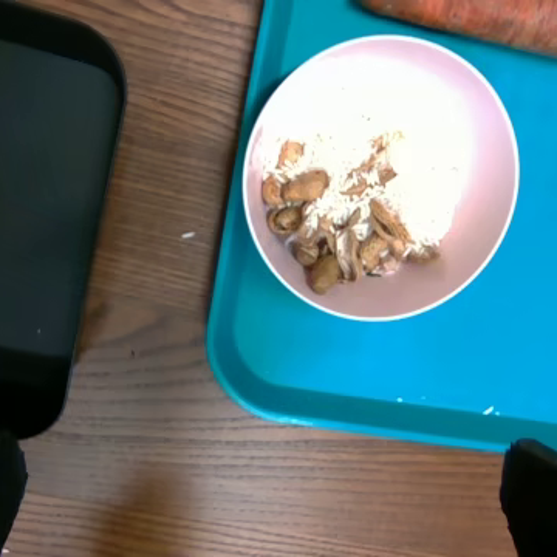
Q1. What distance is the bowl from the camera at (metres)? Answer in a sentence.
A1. I'd estimate 0.22 metres.

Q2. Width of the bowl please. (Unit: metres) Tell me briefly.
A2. Just about 0.12 metres.

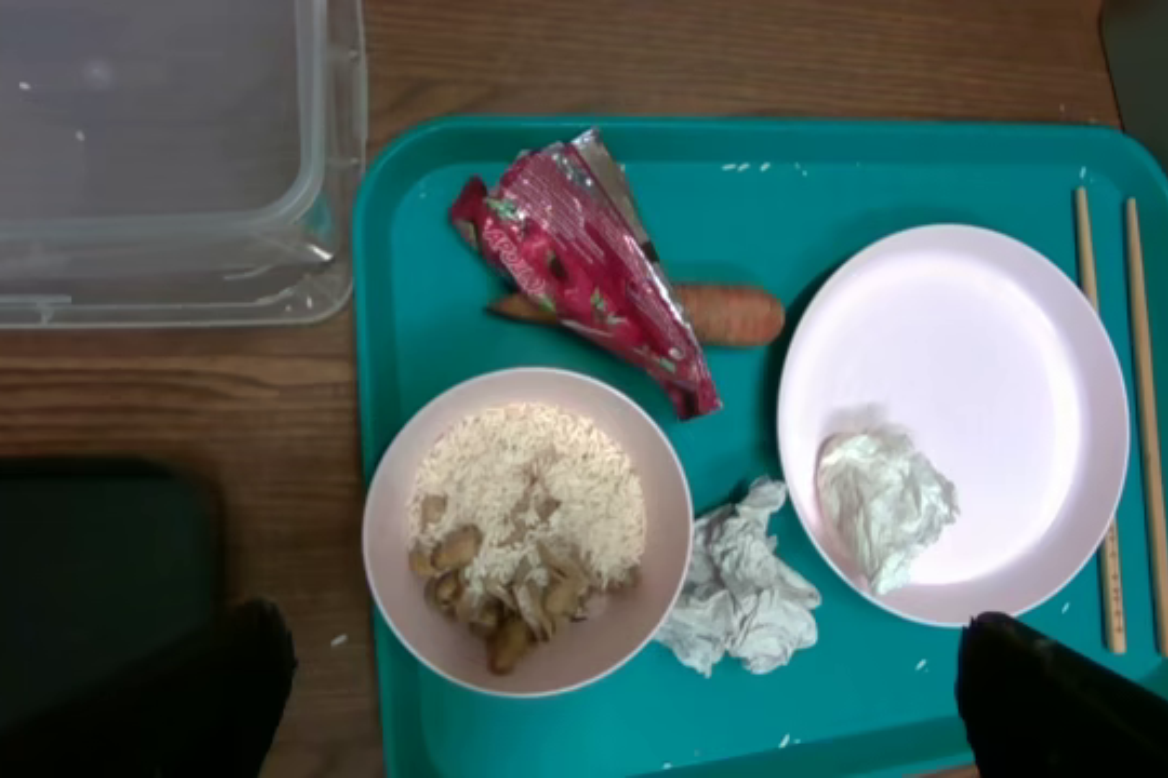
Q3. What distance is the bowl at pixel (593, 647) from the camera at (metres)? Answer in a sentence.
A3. I'd estimate 0.27 metres.

